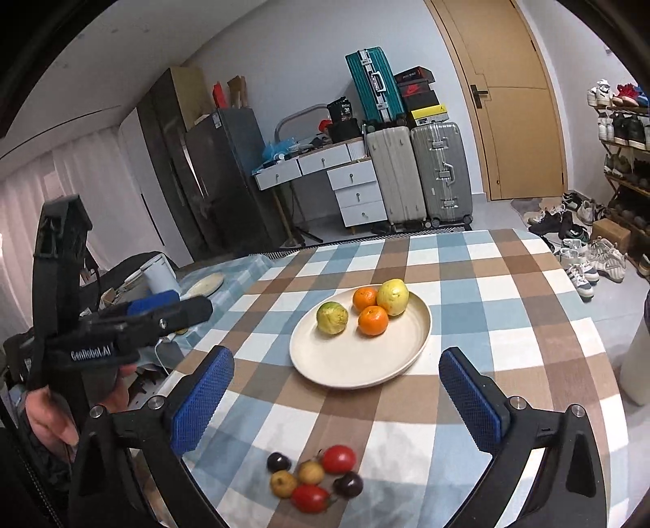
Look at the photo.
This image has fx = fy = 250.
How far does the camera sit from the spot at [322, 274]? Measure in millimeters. Approximately 558 mm.
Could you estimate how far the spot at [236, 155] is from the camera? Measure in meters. It's roughly 1.799 m from the lens.
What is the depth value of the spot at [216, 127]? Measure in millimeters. Its depth is about 1662 mm.
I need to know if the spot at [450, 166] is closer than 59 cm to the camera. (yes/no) no
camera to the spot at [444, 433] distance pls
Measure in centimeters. 19.1 cm.
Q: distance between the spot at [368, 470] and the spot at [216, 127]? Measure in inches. Around 92.8 in.
